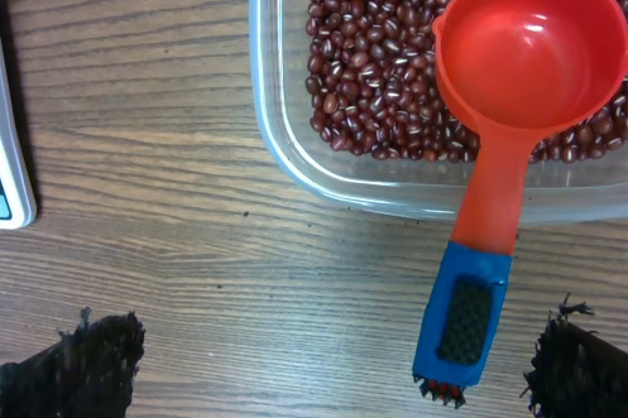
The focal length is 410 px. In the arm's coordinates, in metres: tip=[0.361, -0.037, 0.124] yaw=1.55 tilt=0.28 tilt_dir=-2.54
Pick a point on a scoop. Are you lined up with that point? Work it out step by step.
Scoop: at (536, 58)
Going straight down, the gripper lands at: (384, 204)
Gap right in the picture ~ 0.061 m
Gap up in the picture ~ 0.071 m
Picture right, in the arm's axes = (cos(yaw), sin(yaw)) = (cos(1.55), sin(1.55)) = (0.021, 1.000)
Picture up, in the arm's axes = (-sin(yaw), cos(yaw)) = (-1.000, 0.021)
Move = gap right * picture right + gap up * picture up = 0.061 * (0.021, 1.000) + 0.071 * (-1.000, 0.021) = (-0.070, 0.062) m
New position = tip + move = (0.361, -0.037) + (-0.070, 0.062) = (0.291, 0.025) m
Distance to move = sqrt((-0.070)**2 + 0.062**2) = 0.094 m
Lined up (within 0.02 m)? 0.094 >= 0.02, so no
